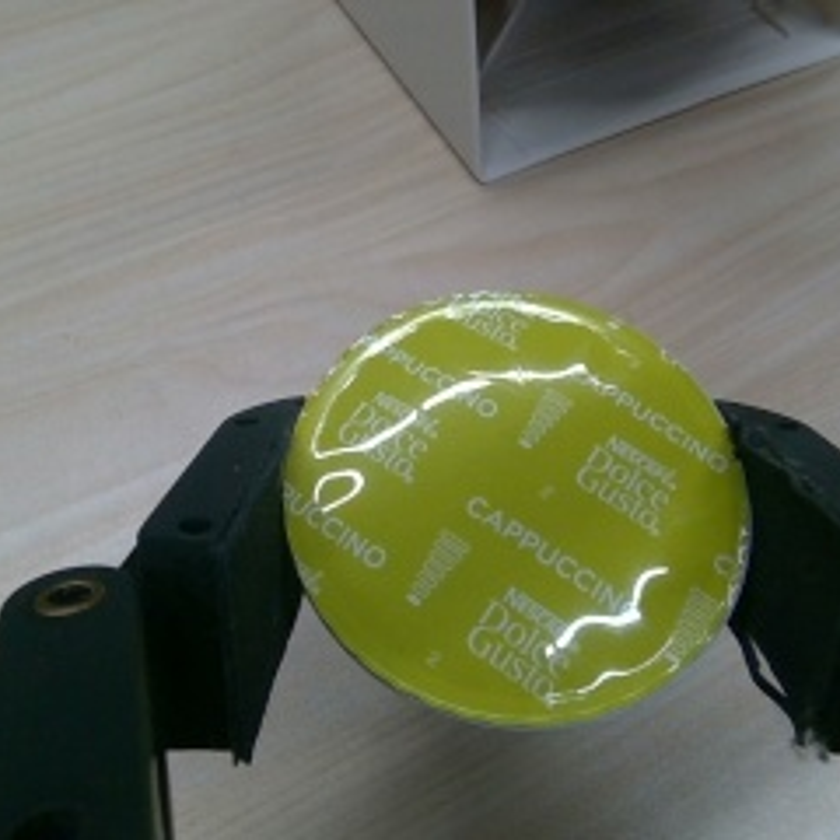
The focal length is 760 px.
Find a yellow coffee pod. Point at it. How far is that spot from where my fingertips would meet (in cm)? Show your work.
Where the fingertips would meet: at (513, 463), depth ≈ 11.2 cm
Yellow coffee pod: at (519, 498), depth ≈ 8.2 cm
Forward = object depth - fingertip depth = 8.2 - 11.2 = -3.0 cm
Right of the fingertips ≈ -0.2 cm
Down from the fingertips ≈ 0.2 cm
Total distance = sqrt(forward^2 + right^2 + down^2) = sqrt((-3.0)^2 + (-0.2)^2 + 0.2^2) = 3.0 cm
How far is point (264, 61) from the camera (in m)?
0.235
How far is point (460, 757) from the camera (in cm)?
13.4
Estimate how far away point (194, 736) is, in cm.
7.3
